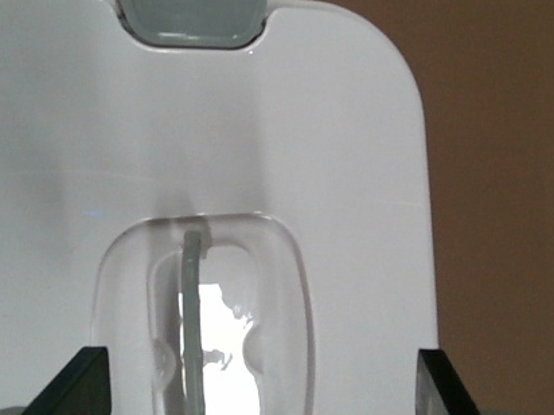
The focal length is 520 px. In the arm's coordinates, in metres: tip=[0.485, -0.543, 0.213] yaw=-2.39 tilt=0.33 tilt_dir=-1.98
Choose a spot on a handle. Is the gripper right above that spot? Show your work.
Handle: pixel (198, 361)
Going straight down, the gripper lands at: (227, 329)
Offset right in the image ≈ -0.014 m
Offset up in the image ≈ -0.010 m
Image right, in the arm's axes = (cos(yaw), sin(yaw)) = (cos(-2.39), sin(-2.39)) = (-0.731, -0.683)
Image up, in the arm's axes = (-sin(yaw), cos(yaw)) = (0.683, -0.731)
Move = offset right × image right + offset up × image up = -0.014 × (-0.731, -0.683) + (-0.010) × (0.683, -0.731) = (0.003, 0.017) m
Target = tip + move = (0.485, -0.543) + (0.003, 0.017) = (0.488, -0.526) m
Length of the move = √(0.003² + 0.017²) = 0.017 m
Lined up (within 0.02 m)? 0.017 < 0.02, so yes
